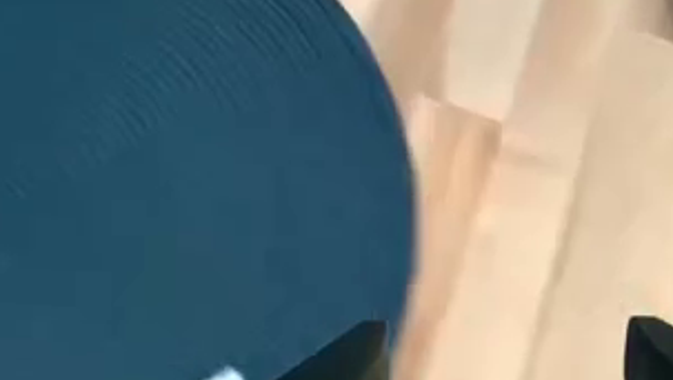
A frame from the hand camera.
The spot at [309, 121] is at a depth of 36.1 centimetres.
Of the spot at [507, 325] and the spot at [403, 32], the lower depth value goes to the spot at [507, 325].
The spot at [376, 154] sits 35.6 centimetres from the camera.
